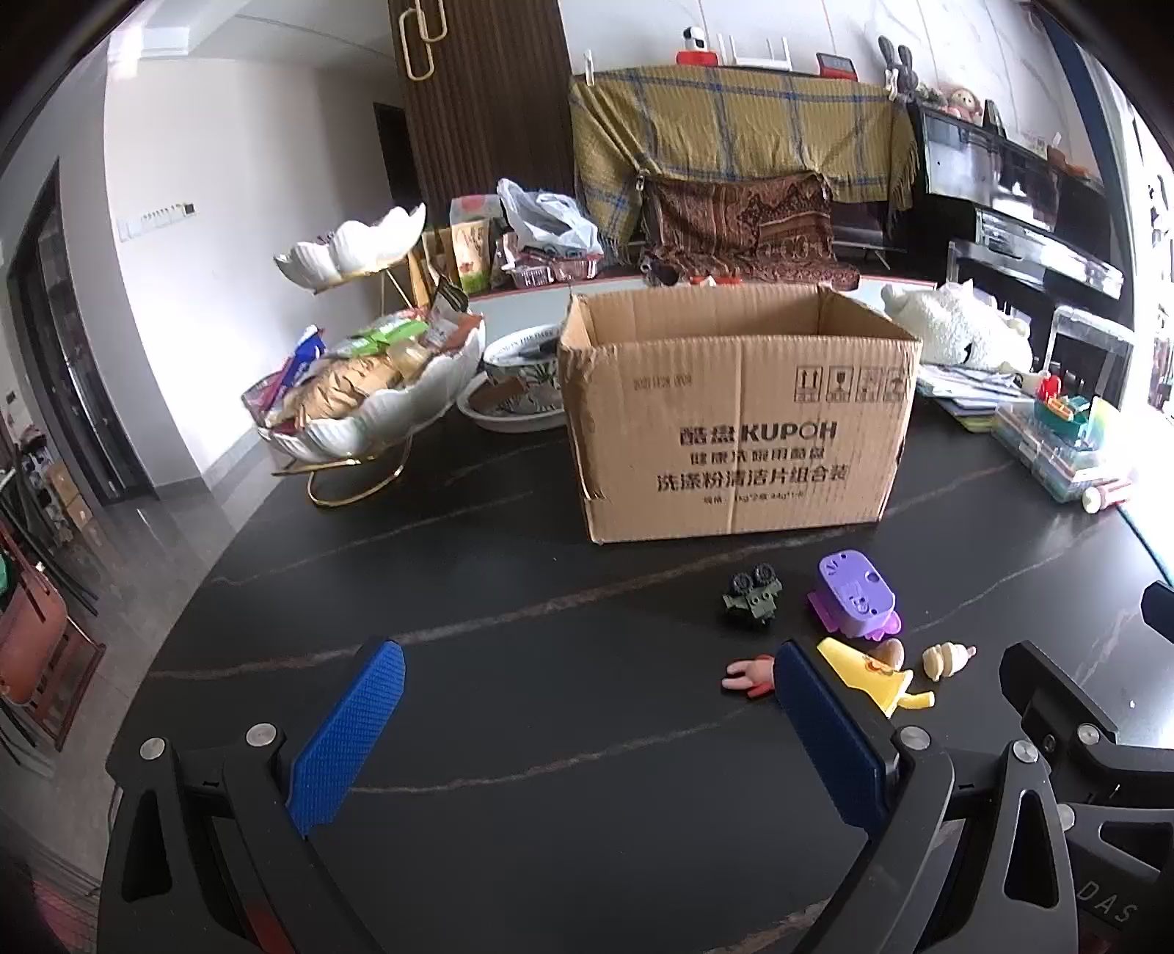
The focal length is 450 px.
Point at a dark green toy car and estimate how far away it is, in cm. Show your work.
Pixel: (750, 599)
Opposite edges: (744, 617), (765, 562)
Span in the image = sqrt((765 - 744)^2 + (617 - 562)^2) = 59 px
Real span ≈ 3.6 cm
Distance from the camera = focal length * real span / span in the image = 450 * 3.6 / 59 = 27.5 cm
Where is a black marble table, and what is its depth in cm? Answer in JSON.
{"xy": [514, 661], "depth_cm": 27.3}
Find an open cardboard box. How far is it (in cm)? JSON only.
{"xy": [742, 425], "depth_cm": 26.2}
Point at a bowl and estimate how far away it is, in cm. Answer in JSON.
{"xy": [514, 381], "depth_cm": 48.2}
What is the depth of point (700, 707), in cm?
23.0
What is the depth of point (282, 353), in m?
2.064
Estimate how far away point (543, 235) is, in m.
1.310
